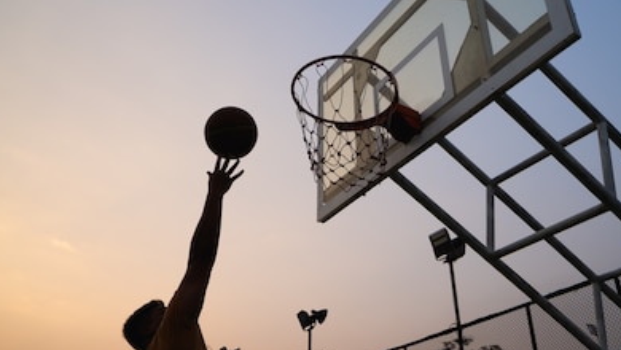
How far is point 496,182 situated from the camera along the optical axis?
4205 millimetres

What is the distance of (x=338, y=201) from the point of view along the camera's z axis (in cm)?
459

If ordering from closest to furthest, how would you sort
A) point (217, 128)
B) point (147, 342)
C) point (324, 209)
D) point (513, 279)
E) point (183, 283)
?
1. point (183, 283)
2. point (147, 342)
3. point (217, 128)
4. point (513, 279)
5. point (324, 209)

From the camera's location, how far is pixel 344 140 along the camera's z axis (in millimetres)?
4849

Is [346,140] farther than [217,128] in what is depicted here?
Yes

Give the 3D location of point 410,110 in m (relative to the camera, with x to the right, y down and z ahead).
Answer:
(0.77, -0.50, 4.04)

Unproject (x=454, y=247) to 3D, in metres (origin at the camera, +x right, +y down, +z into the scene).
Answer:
(3.36, 1.70, 12.14)

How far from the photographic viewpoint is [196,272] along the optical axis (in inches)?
86.8

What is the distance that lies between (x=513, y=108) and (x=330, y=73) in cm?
237

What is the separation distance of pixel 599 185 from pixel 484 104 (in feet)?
2.78

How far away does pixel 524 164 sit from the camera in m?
4.00

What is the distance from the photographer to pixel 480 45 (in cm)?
370

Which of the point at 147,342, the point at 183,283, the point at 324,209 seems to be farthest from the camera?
the point at 324,209

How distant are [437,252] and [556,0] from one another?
9391 millimetres

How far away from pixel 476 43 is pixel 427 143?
2.60 feet

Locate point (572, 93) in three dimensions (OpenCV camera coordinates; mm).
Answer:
(1826, -572, 3644)

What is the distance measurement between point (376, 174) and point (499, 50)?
1.35m

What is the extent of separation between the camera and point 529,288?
400 centimetres

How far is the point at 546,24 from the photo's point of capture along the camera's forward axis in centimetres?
315

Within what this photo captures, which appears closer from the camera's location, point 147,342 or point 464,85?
point 147,342

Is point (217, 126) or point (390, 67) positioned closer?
point (217, 126)

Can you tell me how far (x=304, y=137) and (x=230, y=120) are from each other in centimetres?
152

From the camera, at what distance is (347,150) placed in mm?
4774
